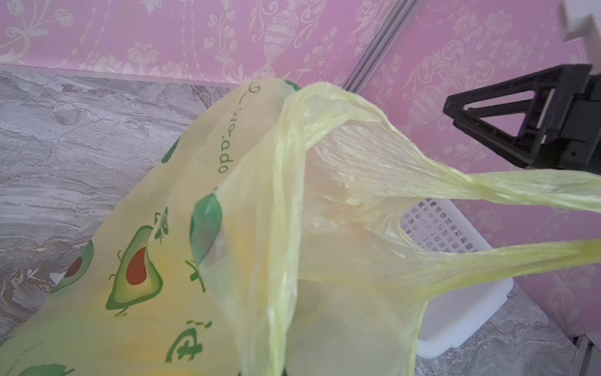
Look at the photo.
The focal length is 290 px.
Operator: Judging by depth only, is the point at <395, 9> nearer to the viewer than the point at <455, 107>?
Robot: No
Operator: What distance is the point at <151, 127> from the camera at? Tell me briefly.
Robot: Estimated at 42.2 cm.
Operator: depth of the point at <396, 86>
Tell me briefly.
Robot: Roughly 83.5 cm.
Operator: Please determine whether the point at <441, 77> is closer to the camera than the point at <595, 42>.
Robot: No
